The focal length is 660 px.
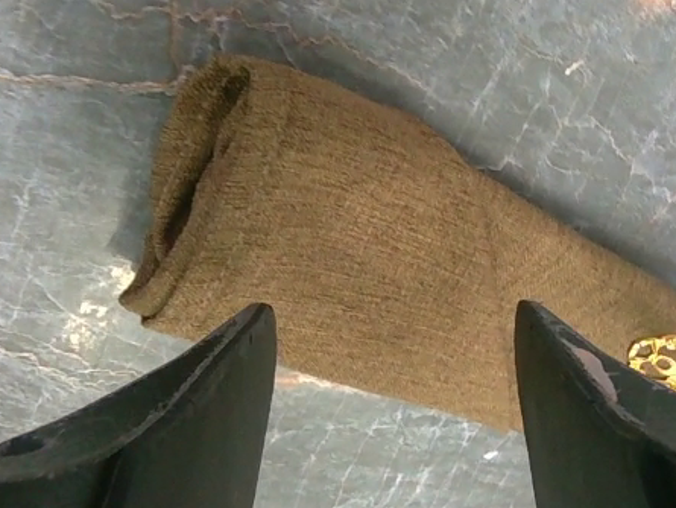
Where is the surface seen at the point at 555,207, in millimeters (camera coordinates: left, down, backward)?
(-79, -17, -233)

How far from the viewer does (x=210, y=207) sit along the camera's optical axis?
156 mm

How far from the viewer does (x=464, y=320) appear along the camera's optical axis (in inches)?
8.09

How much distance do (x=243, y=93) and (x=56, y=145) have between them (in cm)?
5.0

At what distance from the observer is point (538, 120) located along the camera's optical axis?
0.211 meters

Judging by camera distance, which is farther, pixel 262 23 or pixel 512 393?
pixel 512 393

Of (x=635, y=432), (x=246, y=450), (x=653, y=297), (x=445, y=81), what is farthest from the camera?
(x=653, y=297)

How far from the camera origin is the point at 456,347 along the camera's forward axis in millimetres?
211

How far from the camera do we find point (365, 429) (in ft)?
0.836

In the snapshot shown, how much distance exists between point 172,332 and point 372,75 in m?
0.088

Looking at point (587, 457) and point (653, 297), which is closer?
point (587, 457)

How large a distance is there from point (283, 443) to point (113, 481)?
0.180m

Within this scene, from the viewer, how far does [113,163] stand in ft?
0.565

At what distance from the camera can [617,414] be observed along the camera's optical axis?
0.269 feet

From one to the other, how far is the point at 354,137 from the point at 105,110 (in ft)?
0.201

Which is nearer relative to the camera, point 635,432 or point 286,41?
point 635,432

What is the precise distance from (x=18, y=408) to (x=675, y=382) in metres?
0.224

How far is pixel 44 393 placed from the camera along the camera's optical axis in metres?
0.199

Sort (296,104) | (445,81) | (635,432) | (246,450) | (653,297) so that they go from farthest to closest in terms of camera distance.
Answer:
(653,297)
(445,81)
(296,104)
(246,450)
(635,432)

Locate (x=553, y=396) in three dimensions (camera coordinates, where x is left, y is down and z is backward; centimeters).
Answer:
(-3.7, 2.4, -10.9)

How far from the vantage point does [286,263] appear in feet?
0.565

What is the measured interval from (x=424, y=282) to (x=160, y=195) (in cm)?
7.8

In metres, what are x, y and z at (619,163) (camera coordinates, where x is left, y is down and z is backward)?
(-0.104, -0.033, -0.233)
